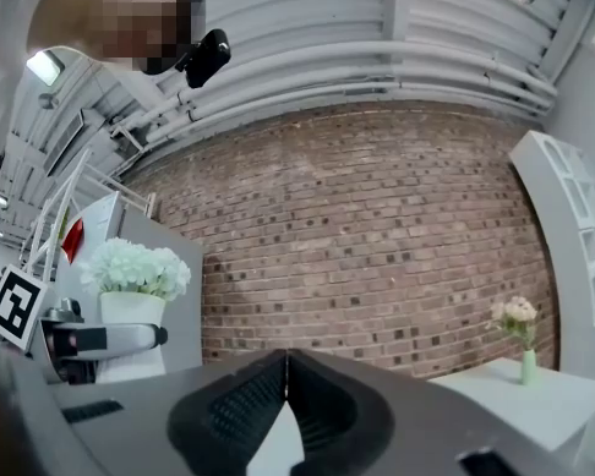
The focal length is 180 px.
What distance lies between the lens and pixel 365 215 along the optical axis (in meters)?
0.923

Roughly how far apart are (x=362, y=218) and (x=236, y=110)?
1.158 meters

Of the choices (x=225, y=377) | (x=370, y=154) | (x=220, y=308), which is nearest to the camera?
(x=225, y=377)

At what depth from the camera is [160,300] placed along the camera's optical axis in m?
0.168

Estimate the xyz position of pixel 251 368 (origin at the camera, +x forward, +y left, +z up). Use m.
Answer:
(0.073, 0.021, -0.061)

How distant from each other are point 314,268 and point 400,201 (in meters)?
0.584

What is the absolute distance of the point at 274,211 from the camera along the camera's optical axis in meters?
1.026

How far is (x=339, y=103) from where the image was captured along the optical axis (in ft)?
4.145

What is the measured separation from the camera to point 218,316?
883 mm

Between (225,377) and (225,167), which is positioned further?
(225,167)

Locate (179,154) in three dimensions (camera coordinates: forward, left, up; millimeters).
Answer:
(1430, 1055, 768)

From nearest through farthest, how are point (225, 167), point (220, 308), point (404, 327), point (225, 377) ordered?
1. point (225, 377)
2. point (404, 327)
3. point (220, 308)
4. point (225, 167)

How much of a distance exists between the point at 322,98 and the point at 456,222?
4.263 feet

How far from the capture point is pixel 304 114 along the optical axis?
1.277m

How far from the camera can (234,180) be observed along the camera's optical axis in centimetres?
116.1

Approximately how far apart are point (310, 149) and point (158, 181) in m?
1.322

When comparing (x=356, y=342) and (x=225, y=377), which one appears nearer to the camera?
(x=225, y=377)

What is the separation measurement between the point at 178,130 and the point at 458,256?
2051mm

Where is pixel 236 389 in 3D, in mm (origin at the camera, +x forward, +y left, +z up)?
(55, 23, -57)

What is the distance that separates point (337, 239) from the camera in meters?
0.909

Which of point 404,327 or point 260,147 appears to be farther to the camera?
point 260,147

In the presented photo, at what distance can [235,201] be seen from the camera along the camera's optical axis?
110.1 cm

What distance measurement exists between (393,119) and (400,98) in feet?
1.051
